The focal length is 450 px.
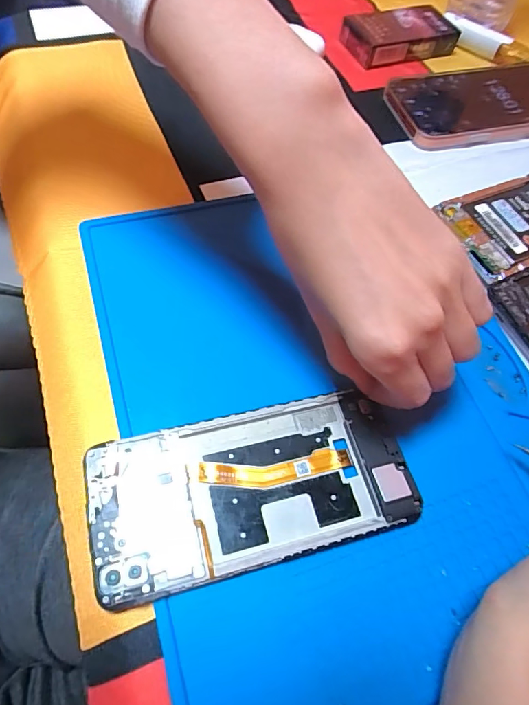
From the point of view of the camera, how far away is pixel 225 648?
189 mm

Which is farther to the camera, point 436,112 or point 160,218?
point 436,112

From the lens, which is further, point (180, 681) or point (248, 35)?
point (180, 681)

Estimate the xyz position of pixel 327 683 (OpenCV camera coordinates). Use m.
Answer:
(0.026, 0.136, 0.187)

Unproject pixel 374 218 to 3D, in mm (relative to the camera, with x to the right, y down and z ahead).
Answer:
(42, -51, 172)

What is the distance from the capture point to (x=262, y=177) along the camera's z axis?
6.68 inches

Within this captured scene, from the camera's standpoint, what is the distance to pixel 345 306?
17.6cm

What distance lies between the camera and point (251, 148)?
0.540ft

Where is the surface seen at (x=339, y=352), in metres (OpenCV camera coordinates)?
(0.036, 0.000, 0.220)

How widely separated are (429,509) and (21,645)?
0.30 metres

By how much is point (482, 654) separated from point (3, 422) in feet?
1.60

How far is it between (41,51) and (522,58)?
0.43 m

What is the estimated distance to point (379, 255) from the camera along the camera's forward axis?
0.562 ft

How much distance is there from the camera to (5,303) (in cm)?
44.5

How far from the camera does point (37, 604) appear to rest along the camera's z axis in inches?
12.06

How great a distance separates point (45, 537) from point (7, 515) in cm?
4.3

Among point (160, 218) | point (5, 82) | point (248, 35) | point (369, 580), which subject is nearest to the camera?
point (248, 35)

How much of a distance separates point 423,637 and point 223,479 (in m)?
0.11

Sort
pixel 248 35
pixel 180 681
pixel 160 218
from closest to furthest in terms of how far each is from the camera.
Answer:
pixel 248 35, pixel 180 681, pixel 160 218

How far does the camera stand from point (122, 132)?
335mm

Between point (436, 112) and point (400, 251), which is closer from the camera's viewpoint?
point (400, 251)

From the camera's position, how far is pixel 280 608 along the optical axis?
198 millimetres

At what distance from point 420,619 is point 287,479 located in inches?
3.27
